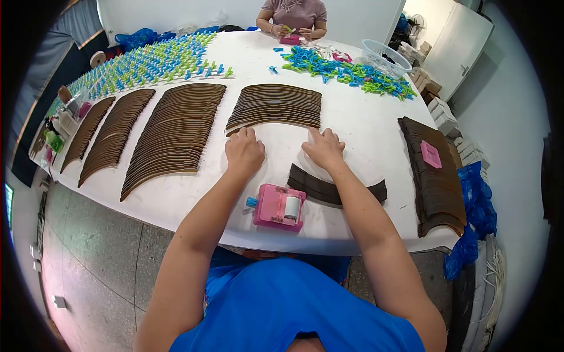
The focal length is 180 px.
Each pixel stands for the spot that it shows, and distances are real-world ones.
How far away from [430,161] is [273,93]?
63.6 cm

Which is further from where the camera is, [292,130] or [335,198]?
[292,130]

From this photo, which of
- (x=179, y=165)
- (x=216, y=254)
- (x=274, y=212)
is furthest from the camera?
(x=216, y=254)

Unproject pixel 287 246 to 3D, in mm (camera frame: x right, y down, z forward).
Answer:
(18, 184, 459)

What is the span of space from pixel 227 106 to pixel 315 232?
491 mm

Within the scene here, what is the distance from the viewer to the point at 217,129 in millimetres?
524

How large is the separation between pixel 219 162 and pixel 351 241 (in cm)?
42.1

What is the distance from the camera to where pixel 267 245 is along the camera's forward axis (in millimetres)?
462

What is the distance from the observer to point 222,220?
1.169ft

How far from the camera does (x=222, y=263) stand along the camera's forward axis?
0.563 meters

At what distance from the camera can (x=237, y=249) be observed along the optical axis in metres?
1.011

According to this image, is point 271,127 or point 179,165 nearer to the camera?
point 179,165

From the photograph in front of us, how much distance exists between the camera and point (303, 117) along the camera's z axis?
0.568m

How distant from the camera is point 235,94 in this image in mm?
592

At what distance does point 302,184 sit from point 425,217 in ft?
1.364

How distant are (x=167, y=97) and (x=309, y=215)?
688mm

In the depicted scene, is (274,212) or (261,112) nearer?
(274,212)

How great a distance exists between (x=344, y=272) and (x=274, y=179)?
0.422 m

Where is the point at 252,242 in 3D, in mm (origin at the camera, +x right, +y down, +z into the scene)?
(-78, 174, 459)

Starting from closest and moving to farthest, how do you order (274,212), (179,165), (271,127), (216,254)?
(274,212)
(179,165)
(271,127)
(216,254)

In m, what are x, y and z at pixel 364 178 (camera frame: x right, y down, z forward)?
(0.249, 0.002, 0.501)

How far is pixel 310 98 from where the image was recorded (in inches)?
23.79

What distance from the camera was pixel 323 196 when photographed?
1.514ft
